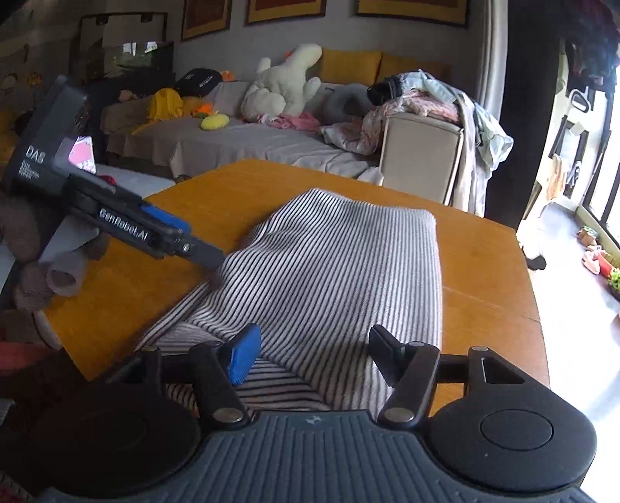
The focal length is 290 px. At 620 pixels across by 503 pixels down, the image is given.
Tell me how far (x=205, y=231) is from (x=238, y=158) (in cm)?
95.2

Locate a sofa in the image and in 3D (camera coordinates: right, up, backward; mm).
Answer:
(240, 143), at (-320, 525, -1182)

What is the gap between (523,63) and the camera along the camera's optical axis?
0.764m

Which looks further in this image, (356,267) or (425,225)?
(425,225)

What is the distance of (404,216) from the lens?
318 mm

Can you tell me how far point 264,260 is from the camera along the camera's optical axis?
238mm

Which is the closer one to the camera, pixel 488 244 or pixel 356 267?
pixel 356 267

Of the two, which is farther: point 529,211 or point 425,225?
point 529,211

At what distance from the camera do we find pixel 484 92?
876mm

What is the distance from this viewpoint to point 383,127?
0.889 m

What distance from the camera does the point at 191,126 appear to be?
1478 millimetres

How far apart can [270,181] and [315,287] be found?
34.4 cm

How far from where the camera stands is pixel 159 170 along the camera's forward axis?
1.519 meters

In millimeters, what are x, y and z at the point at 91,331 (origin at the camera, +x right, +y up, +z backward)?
(-193, -61, -192)

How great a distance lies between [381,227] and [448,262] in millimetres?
108

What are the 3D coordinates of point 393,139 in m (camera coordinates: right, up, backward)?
(0.253, 0.382, -0.824)

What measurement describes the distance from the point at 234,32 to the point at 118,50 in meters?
1.301

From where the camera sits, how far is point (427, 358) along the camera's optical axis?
8.6 centimetres
